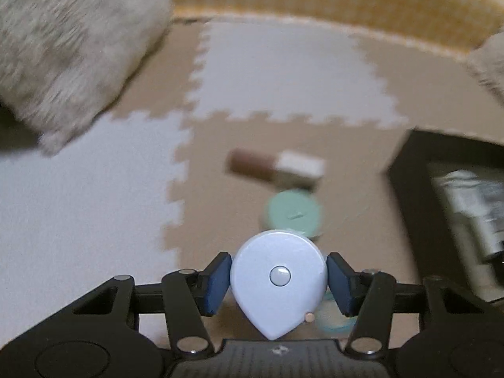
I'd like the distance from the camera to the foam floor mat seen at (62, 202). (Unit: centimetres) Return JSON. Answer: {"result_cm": 23.0}
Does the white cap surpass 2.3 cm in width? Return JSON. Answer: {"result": true}
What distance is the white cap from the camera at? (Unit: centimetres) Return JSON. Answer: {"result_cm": 26.0}
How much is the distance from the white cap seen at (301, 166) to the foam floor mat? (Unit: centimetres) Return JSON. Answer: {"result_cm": 23.5}
